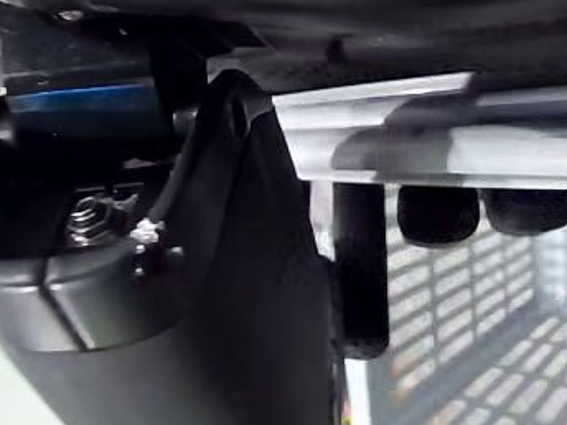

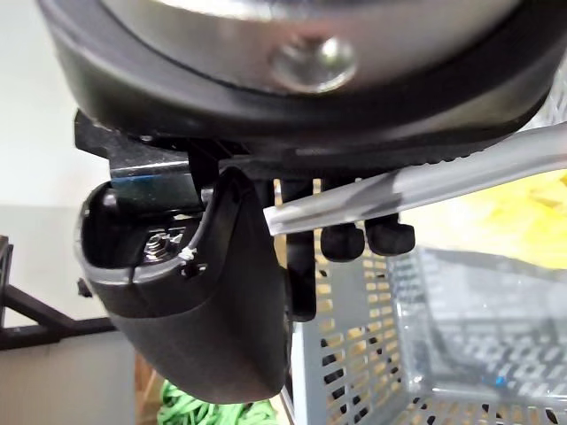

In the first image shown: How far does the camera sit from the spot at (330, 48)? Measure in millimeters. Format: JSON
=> {"result_mm": 70}
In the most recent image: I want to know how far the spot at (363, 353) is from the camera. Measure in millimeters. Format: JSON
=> {"result_mm": 274}
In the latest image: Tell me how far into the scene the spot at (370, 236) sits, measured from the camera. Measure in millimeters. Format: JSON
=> {"result_mm": 126}
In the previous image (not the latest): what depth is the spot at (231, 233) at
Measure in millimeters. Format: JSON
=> {"result_mm": 63}
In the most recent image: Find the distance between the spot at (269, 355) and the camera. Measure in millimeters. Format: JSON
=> {"result_mm": 77}
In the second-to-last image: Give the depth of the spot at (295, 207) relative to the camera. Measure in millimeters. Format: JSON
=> {"result_mm": 79}
